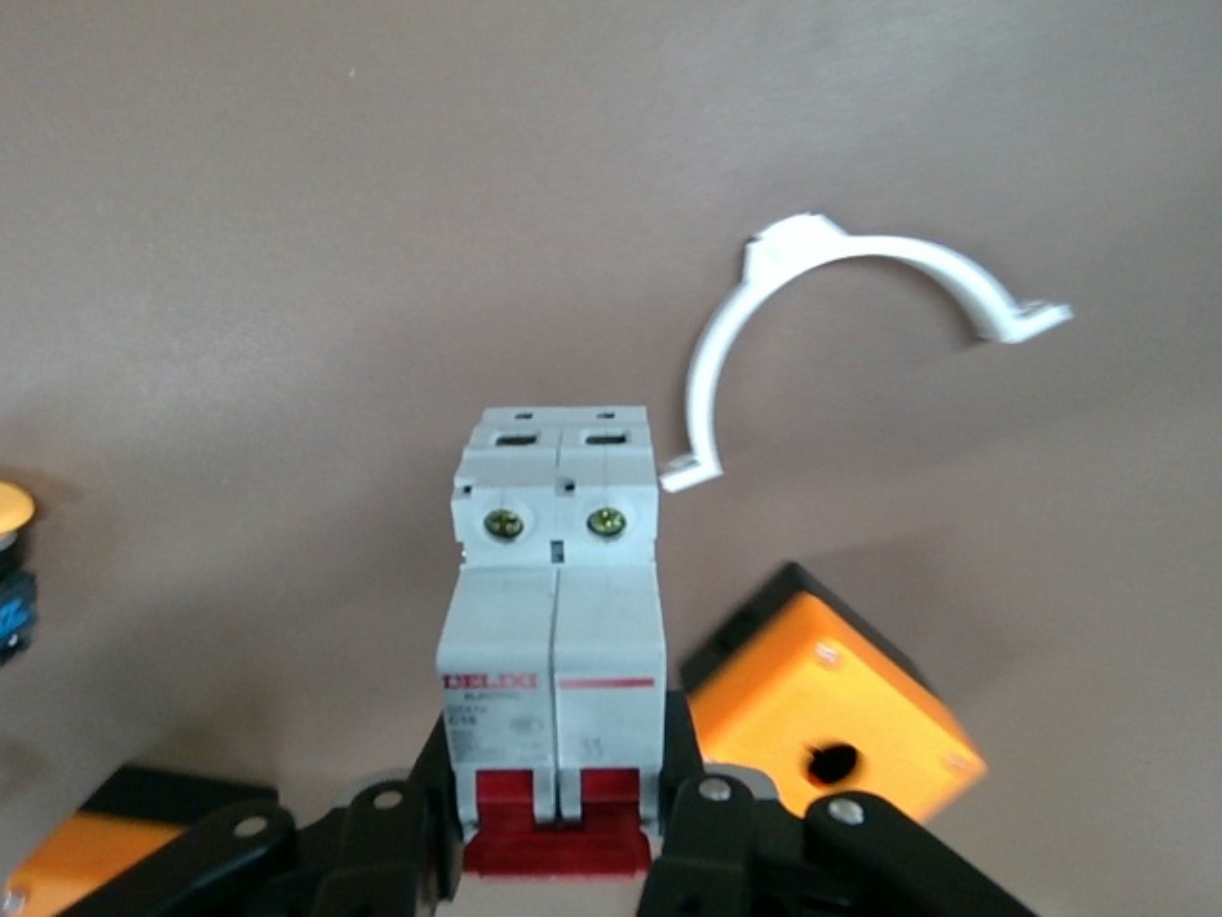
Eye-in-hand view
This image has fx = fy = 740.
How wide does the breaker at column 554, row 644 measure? Roughly 35mm.
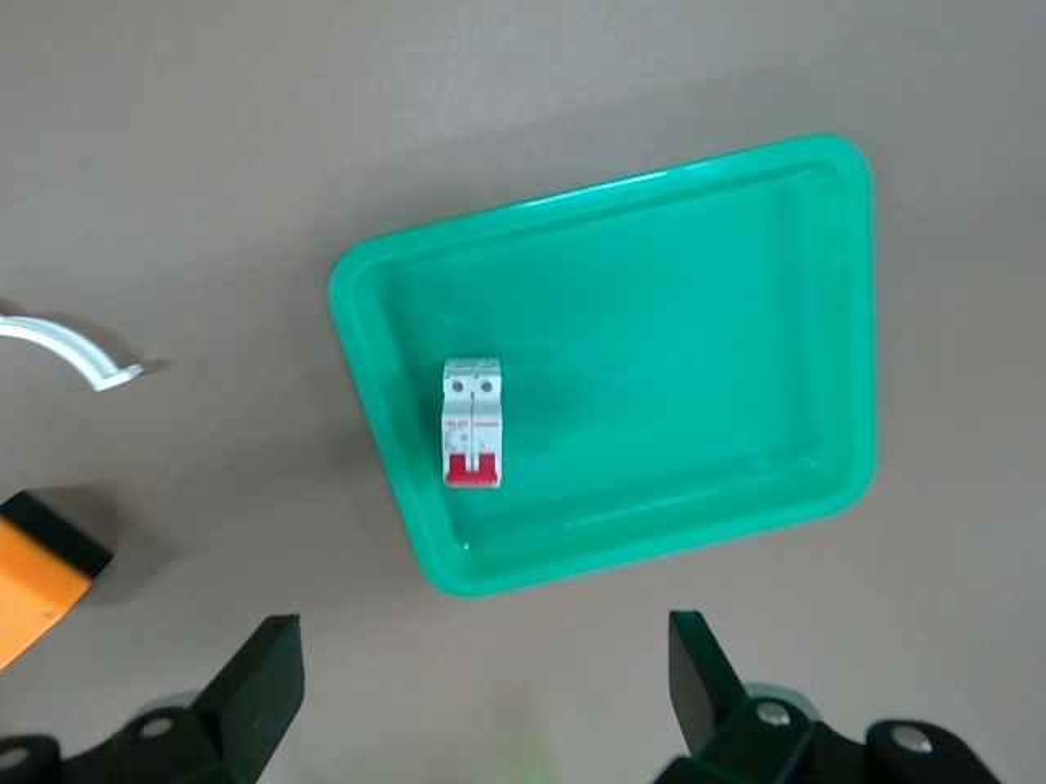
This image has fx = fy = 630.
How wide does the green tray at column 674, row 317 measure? Roughly 335mm.
